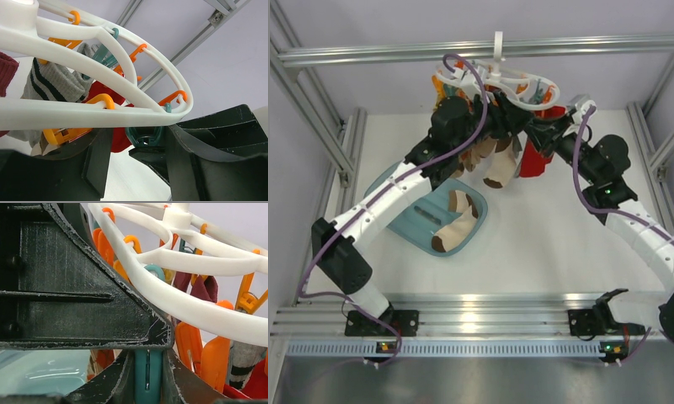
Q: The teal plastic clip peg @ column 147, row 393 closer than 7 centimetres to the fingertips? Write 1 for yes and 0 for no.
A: 1
